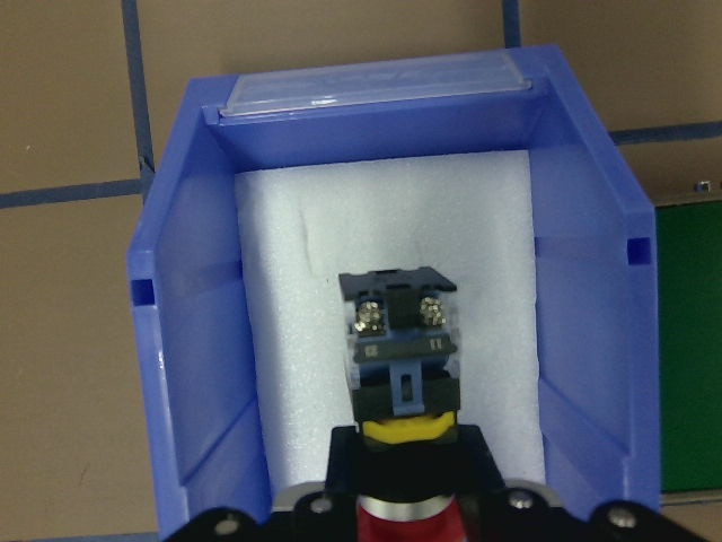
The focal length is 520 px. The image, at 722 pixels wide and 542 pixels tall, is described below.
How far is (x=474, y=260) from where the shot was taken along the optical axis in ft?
0.999

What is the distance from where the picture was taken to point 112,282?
34.5cm

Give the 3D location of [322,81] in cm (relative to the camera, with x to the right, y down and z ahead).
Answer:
(-2.2, -10.0, 27.5)

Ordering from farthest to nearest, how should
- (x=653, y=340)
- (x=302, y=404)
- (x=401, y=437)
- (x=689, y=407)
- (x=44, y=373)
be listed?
(x=44, y=373) → (x=302, y=404) → (x=689, y=407) → (x=653, y=340) → (x=401, y=437)

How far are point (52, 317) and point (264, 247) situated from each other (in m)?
0.160

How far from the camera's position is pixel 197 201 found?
0.827ft

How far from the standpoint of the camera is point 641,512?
4.16 inches

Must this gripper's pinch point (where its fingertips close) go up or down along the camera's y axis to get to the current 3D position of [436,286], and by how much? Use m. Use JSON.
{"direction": "up", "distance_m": 0.054}

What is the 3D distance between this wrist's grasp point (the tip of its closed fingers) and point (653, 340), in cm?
11.0

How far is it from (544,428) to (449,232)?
0.127m

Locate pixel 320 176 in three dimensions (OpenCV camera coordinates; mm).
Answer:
(-25, -56, 306)

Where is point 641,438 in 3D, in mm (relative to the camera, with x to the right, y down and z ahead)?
(109, 65, 204)

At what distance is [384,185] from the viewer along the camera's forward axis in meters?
0.305

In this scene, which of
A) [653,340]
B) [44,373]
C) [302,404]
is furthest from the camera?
[44,373]

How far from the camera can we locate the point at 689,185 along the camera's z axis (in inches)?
13.05

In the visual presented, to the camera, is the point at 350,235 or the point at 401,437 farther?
the point at 350,235

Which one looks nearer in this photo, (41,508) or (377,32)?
(377,32)

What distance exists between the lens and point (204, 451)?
9.41 inches

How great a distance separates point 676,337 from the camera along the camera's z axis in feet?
0.873

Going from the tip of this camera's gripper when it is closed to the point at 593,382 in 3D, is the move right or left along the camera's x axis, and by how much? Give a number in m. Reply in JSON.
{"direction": "right", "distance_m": 0.092}

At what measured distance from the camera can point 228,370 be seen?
10.91 inches

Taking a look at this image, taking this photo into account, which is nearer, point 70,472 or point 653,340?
point 653,340

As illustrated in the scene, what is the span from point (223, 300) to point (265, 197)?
67 millimetres

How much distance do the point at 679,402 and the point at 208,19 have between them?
0.352 meters

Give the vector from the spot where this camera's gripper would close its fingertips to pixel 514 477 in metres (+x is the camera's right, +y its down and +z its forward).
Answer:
(0.080, 0.067, 0.159)

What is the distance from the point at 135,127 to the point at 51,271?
111 millimetres

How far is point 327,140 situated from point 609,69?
186 millimetres
